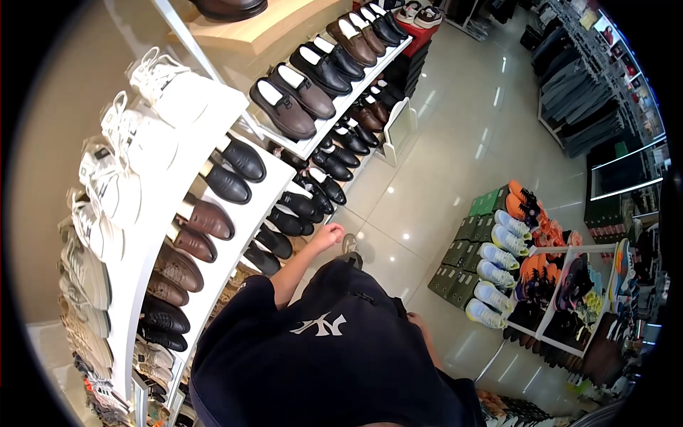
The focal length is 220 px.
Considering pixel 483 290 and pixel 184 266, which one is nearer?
pixel 184 266

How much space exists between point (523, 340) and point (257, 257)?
5.185 ft

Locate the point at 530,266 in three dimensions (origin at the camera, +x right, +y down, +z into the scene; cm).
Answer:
(107.7, 26.1, 88.7)

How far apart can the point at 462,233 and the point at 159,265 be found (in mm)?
1747

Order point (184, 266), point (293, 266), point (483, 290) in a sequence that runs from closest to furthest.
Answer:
1. point (293, 266)
2. point (184, 266)
3. point (483, 290)

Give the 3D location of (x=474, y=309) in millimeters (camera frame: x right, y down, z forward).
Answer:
(656, 443, 886)

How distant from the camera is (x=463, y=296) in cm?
97.1

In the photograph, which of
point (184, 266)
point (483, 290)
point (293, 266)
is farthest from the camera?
point (483, 290)

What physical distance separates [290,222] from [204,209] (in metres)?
0.454

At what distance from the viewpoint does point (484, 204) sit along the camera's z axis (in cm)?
131.6

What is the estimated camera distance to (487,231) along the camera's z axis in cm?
114.8

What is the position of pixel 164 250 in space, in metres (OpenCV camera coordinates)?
(-0.616, 0.102, 0.560)

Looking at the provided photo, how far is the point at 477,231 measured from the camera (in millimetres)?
1273

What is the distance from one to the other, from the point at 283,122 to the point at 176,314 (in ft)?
2.660

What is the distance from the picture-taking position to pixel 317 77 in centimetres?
66.7

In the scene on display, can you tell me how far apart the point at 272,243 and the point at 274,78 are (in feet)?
2.305

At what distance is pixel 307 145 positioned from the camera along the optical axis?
71.1cm

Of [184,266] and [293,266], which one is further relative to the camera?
[184,266]

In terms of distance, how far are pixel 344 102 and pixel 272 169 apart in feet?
1.195

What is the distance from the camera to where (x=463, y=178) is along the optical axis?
1.785 meters

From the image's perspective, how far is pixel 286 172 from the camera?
0.704m

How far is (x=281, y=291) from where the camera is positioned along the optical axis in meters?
0.437
